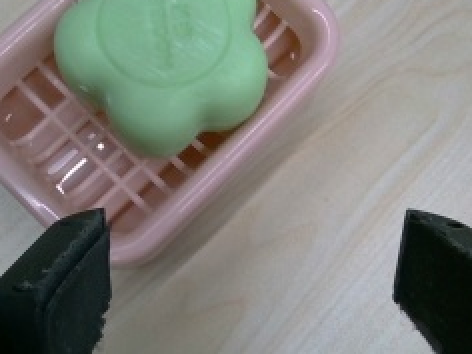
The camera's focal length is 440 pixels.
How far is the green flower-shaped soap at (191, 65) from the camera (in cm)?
13.3
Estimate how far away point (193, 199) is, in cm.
14.0
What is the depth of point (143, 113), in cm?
12.6
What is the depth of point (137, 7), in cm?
12.6
